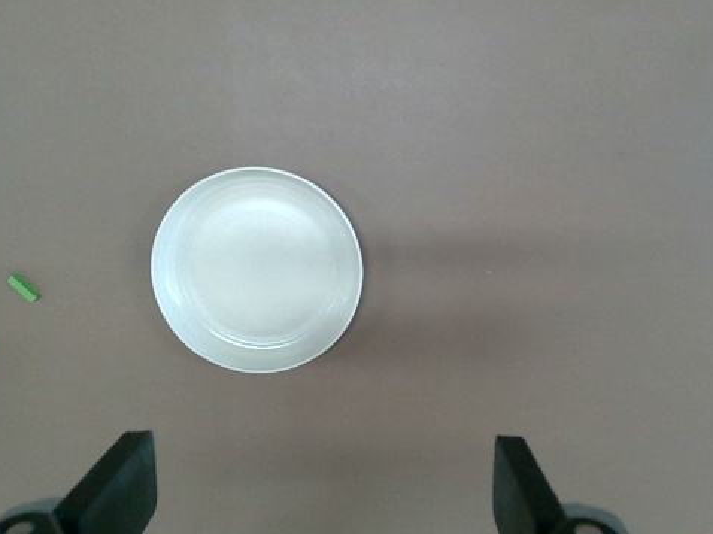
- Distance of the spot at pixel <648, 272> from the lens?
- approx. 56.0 centimetres
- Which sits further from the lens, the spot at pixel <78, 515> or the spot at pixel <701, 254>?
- the spot at pixel <701, 254>
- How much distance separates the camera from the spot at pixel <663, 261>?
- approx. 55.7 centimetres
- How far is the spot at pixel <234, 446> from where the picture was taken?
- approx. 60.6 centimetres
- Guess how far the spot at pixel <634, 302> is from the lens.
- approx. 56.6 centimetres
